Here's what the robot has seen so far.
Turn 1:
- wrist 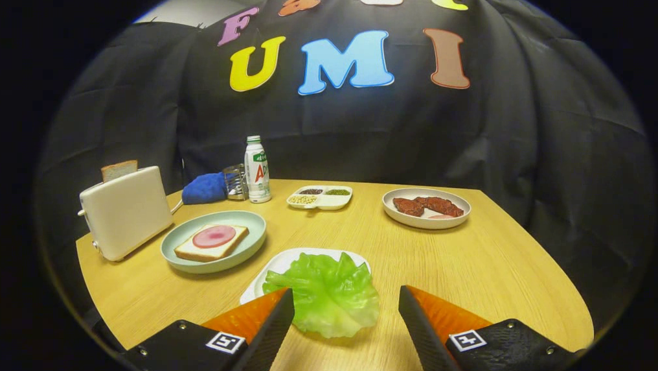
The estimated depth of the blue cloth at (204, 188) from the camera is 587 millimeters.
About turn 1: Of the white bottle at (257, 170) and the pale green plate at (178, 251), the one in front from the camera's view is the pale green plate.
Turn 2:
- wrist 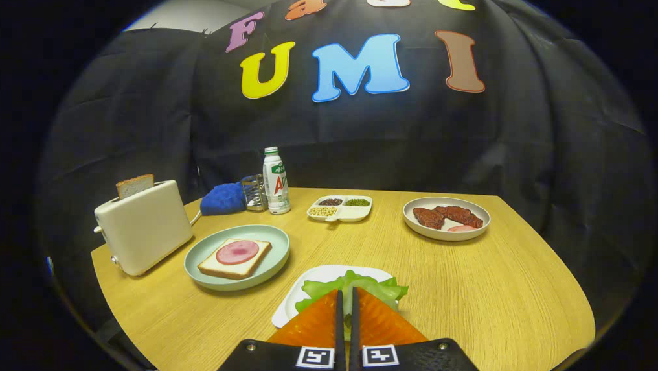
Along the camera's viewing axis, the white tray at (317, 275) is 283 millimeters out.
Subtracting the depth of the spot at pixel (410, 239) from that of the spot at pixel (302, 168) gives 454 millimeters.
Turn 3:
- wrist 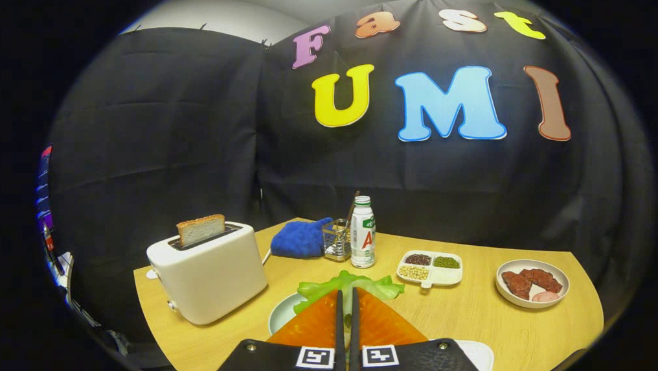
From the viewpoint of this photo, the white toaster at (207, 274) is 286 millimeters away.
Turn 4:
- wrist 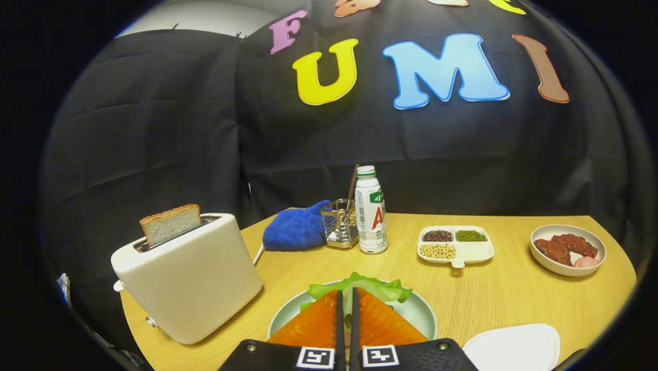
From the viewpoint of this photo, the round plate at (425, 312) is 192 millimeters away.
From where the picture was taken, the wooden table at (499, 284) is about 220 millimeters away.
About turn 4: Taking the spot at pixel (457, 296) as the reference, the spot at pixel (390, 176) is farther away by 424 millimeters.
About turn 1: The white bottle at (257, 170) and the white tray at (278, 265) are 356 millimeters apart.
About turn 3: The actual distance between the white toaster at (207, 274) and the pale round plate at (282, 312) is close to 153 millimeters.
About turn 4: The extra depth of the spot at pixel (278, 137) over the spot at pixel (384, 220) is 466 millimeters.
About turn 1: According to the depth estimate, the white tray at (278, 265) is 273 millimeters from the camera.
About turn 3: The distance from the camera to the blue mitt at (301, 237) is 599 millimeters.
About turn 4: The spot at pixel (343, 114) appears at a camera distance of 708 millimeters.
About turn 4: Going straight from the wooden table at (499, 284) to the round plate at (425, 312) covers 159 millimeters.
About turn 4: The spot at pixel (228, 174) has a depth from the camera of 1033 millimeters.
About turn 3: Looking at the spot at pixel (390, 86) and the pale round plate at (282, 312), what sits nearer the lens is the pale round plate at (282, 312).
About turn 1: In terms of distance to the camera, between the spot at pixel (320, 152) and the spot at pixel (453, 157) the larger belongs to the spot at pixel (320, 152).
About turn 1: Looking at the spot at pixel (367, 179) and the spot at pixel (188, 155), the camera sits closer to the spot at pixel (367, 179).
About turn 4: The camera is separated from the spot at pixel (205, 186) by 926 millimeters.
